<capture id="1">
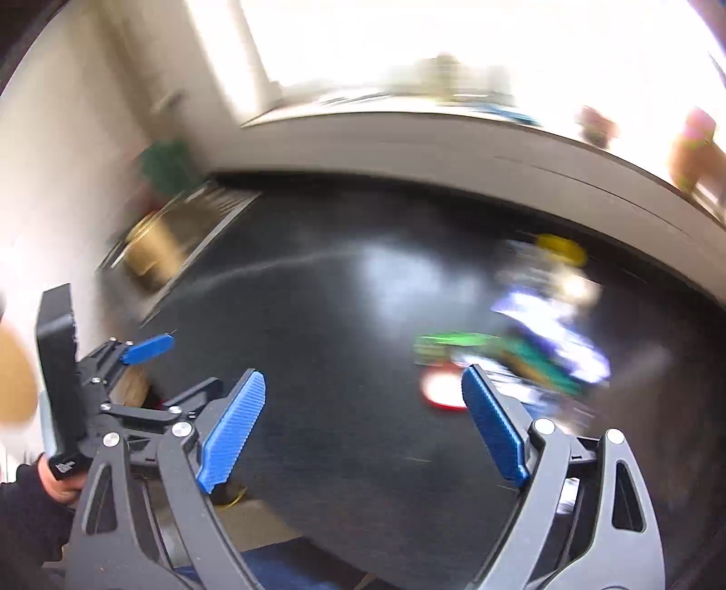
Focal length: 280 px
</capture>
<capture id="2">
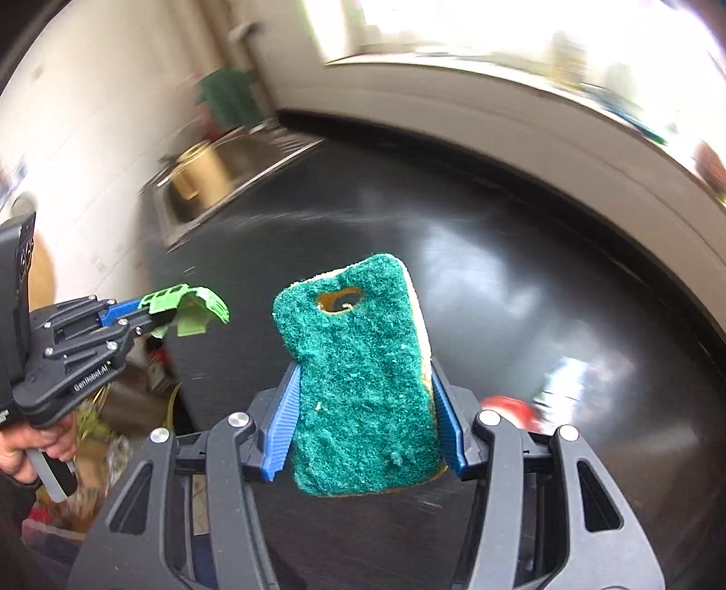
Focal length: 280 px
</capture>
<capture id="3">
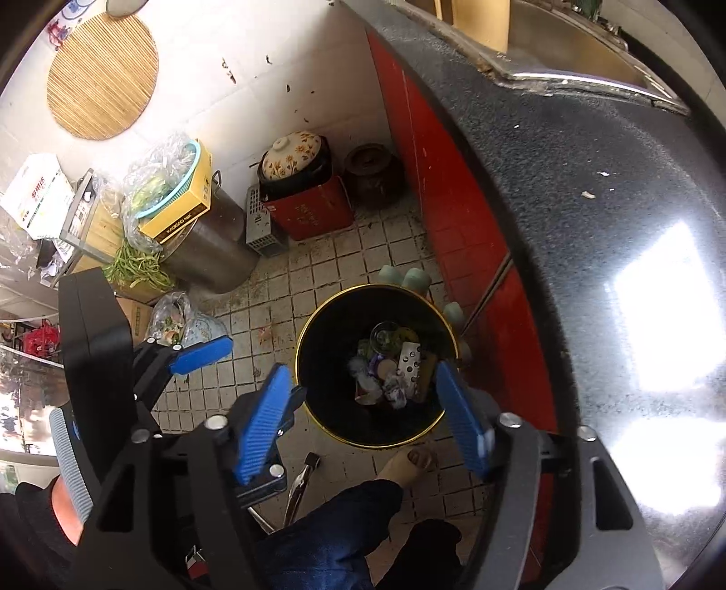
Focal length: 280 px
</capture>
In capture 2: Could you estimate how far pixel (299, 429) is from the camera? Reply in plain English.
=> Pixel (299, 429) sits 95mm from the camera.
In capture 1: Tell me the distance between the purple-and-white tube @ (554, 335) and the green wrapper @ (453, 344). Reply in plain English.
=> In the real scene, the purple-and-white tube @ (554, 335) and the green wrapper @ (453, 344) are separated by 114mm, point to point.
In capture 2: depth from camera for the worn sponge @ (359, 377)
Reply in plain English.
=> The worn sponge @ (359, 377) has a depth from the camera of 100mm.
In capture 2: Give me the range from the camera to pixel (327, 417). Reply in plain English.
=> Seen from the camera, pixel (327, 417) lies at a depth of 96mm.
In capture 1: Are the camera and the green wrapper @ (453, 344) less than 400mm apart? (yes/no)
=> yes
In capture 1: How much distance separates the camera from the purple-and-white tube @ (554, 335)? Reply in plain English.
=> The estimated depth of the purple-and-white tube @ (554, 335) from the camera is 245mm.
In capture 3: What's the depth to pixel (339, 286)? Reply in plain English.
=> Pixel (339, 286) has a depth from the camera of 1001mm.
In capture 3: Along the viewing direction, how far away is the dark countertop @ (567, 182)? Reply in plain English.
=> The dark countertop @ (567, 182) appears at a camera distance of 126mm.
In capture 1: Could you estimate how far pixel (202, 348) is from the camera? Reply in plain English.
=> The distance from the camera to pixel (202, 348) is 382mm.
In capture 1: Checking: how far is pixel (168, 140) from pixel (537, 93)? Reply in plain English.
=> A straight line from pixel (168, 140) to pixel (537, 93) would be 1064mm long.
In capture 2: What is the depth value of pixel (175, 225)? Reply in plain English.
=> The camera depth at pixel (175, 225) is 482mm.
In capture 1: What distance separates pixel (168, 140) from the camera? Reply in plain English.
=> The camera is separated from pixel (168, 140) by 681mm.
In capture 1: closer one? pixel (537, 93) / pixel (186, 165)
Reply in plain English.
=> Of pixel (537, 93) and pixel (186, 165), the one in front from the camera's view is pixel (537, 93).
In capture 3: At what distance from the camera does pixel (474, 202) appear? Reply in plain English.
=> Measured from the camera, pixel (474, 202) is 300mm away.
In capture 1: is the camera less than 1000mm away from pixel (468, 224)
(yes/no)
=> yes
